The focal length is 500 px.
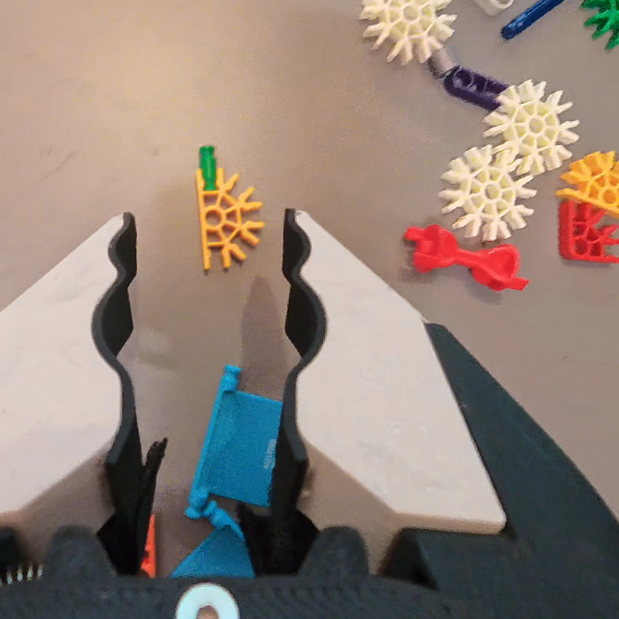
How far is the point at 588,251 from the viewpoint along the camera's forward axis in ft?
0.75

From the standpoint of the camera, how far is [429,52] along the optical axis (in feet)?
0.68

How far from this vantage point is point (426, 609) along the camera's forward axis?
56mm

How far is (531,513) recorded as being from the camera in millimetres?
71

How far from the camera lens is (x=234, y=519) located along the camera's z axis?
0.630 ft

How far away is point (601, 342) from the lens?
0.776 ft

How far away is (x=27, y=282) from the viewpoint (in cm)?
16.8

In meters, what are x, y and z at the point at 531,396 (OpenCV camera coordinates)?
(0.084, 0.033, 0.227)

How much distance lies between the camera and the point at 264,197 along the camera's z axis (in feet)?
0.64

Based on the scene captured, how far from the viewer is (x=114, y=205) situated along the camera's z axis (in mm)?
176
